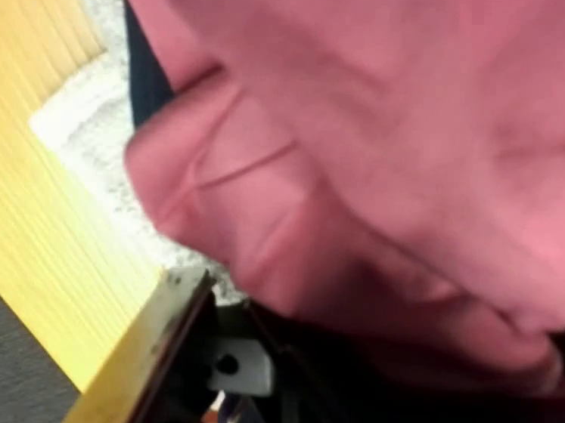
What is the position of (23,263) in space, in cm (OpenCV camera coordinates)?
(-12.2, 2.5, 26.8)

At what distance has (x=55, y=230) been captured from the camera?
0.258m

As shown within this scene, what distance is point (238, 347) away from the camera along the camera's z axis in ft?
0.370

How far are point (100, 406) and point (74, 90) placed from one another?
16.0cm

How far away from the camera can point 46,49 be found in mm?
219

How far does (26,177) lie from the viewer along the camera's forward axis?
24.6 centimetres

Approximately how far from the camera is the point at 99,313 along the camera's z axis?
28.0 cm

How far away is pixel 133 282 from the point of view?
27.1 centimetres

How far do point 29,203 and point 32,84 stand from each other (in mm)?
56

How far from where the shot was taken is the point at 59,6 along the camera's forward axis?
21.2 cm

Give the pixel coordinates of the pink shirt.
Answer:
(461, 121)

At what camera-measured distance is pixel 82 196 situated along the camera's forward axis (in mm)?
250

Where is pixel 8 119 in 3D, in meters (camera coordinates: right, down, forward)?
(-0.113, -0.038, 0.234)
